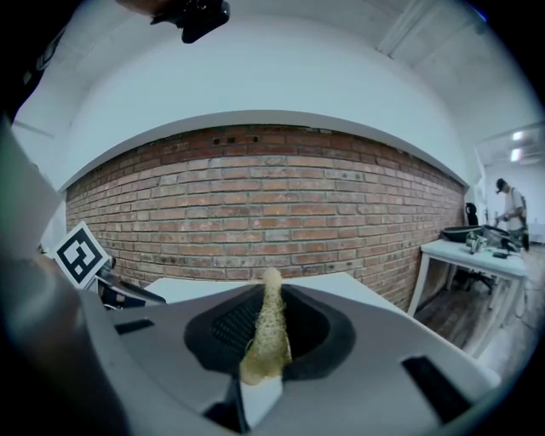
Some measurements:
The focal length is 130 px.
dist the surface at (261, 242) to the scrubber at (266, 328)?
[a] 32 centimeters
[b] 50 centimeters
[b]
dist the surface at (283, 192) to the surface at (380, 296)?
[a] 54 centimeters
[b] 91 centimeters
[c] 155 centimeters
[a]
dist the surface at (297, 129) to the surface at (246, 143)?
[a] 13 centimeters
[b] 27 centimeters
[b]
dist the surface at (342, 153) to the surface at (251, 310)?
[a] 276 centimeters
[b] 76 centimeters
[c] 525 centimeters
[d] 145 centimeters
[b]
